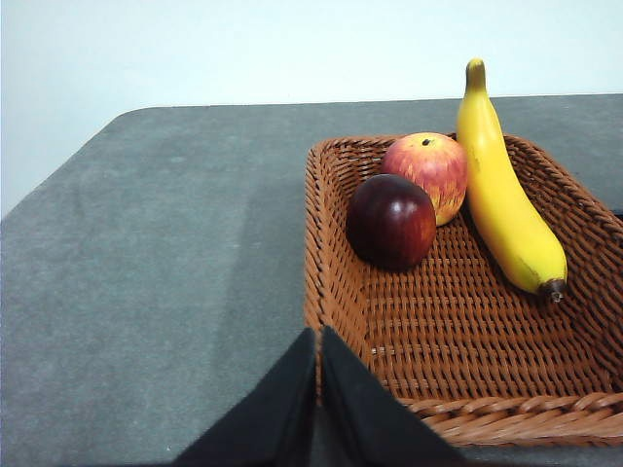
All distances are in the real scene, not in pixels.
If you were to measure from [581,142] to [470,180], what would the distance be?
0.914ft

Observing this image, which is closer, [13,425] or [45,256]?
[13,425]

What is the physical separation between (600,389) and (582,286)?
6.6 cm

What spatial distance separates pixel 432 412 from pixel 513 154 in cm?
28.1

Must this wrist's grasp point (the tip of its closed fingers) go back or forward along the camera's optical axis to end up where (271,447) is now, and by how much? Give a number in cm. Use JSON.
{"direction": "back", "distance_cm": 5.3}

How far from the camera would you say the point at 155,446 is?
22.3cm

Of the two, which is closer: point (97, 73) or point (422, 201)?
point (422, 201)

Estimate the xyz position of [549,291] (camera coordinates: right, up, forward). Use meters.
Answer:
(0.138, -0.034, 0.265)

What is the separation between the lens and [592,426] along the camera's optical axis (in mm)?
168

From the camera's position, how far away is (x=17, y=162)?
737 millimetres

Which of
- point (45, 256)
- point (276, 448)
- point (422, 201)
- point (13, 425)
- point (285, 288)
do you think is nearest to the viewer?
point (276, 448)

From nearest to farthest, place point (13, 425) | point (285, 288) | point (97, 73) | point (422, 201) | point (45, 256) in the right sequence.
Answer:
point (13, 425) < point (422, 201) < point (285, 288) < point (45, 256) < point (97, 73)

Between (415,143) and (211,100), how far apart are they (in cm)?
45.0

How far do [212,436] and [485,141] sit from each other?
1.090ft

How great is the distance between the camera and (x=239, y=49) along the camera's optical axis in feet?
2.153

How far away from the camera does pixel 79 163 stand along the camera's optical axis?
0.524 metres

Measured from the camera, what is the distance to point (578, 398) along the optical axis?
17.7cm

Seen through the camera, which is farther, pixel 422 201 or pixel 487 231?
pixel 487 231

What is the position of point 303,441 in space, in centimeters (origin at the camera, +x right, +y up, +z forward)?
(-0.3, -4.5, 9.6)

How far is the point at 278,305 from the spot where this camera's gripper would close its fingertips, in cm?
18.8

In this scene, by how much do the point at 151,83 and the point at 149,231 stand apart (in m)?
0.381

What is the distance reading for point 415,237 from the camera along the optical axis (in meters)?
0.298

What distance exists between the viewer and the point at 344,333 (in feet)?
0.763

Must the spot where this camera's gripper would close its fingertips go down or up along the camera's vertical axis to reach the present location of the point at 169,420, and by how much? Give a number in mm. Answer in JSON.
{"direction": "down", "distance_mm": 69}

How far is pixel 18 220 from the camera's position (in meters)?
0.416

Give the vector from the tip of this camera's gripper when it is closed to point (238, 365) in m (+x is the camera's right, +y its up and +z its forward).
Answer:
(-0.049, -0.049, 0.142)

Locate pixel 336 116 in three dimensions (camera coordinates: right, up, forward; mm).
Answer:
(26, 175, 654)
